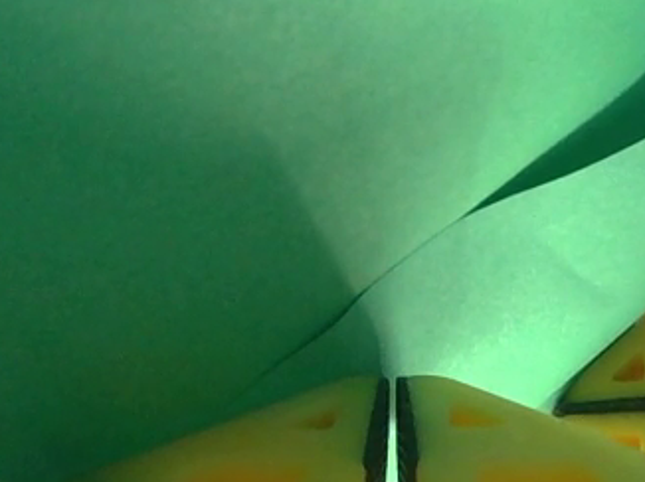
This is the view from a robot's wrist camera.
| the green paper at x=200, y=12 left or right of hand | left |
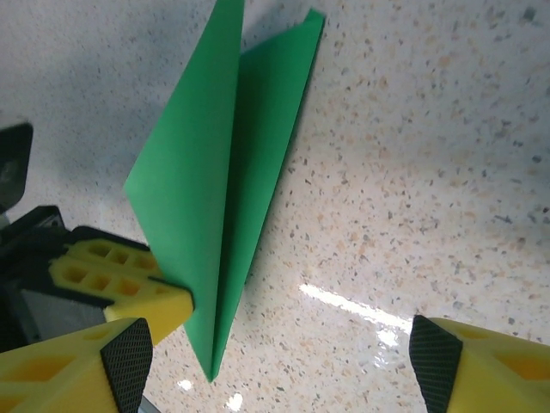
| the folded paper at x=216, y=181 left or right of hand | left |
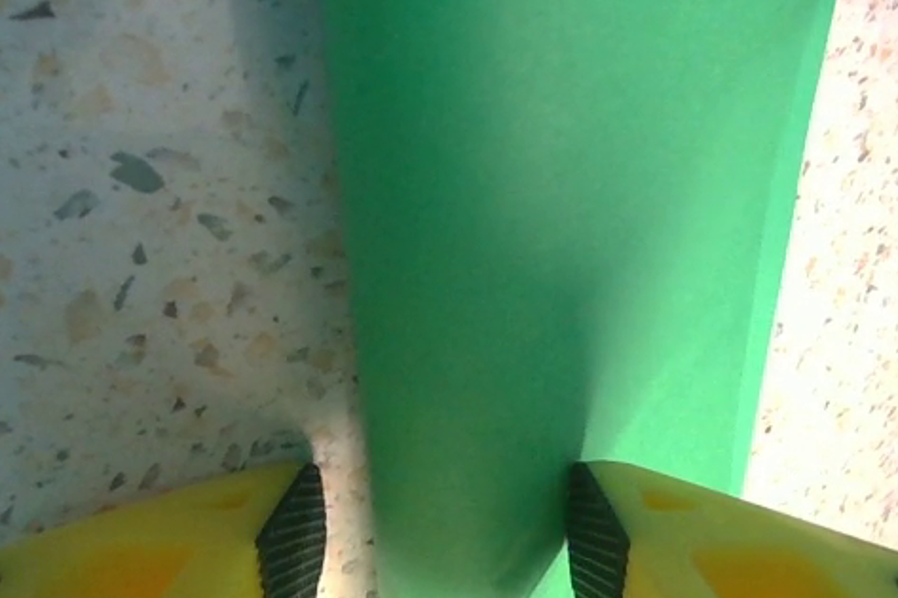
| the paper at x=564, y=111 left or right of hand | right |
